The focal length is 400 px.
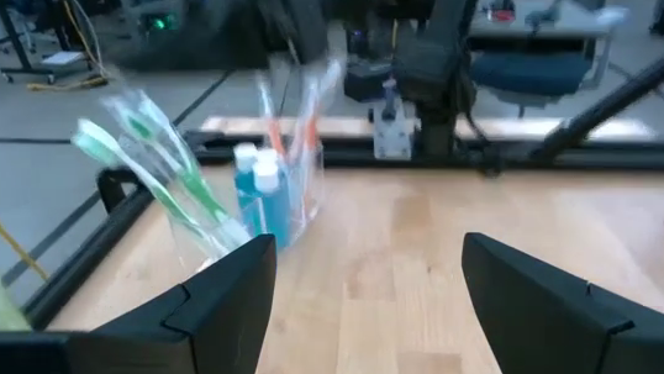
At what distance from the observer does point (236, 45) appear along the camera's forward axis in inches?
9.72

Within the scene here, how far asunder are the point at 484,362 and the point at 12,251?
2.040 metres

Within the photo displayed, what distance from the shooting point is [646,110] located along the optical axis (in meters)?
2.659

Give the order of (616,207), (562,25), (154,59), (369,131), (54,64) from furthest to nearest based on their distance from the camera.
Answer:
1. (54,64)
2. (562,25)
3. (369,131)
4. (616,207)
5. (154,59)

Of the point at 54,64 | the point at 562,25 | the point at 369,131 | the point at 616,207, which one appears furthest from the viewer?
the point at 54,64

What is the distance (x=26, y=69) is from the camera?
143.18 inches

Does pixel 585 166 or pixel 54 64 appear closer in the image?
pixel 585 166

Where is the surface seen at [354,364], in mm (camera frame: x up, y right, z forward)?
(-135, 17, 305)

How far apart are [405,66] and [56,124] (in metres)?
3.231

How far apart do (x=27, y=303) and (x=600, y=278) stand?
1.672 feet

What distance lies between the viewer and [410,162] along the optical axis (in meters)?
0.539

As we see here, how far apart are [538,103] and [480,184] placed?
1572 millimetres

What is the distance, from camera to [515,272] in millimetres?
81

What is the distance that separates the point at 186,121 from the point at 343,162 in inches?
99.00

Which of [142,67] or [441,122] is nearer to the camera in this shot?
[142,67]

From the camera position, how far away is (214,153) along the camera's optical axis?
1.876ft

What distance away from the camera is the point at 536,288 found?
0.244 ft

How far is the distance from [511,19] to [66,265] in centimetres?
113.8

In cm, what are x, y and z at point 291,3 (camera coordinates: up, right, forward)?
(10.4, -2.3, 22.2)

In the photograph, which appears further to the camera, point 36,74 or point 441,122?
point 36,74

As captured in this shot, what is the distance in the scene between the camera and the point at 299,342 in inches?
12.73

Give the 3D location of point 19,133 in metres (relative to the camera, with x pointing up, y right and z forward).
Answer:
(0.373, -2.202, 2.763)

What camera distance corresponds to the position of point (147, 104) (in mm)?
318
